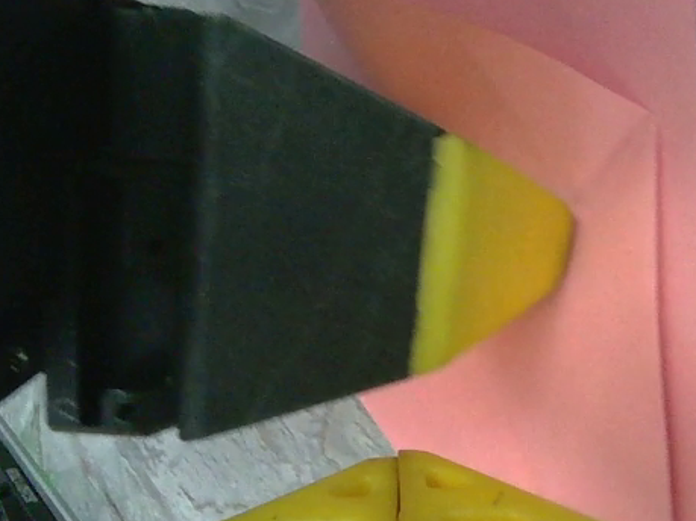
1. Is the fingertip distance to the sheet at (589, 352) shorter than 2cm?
nope
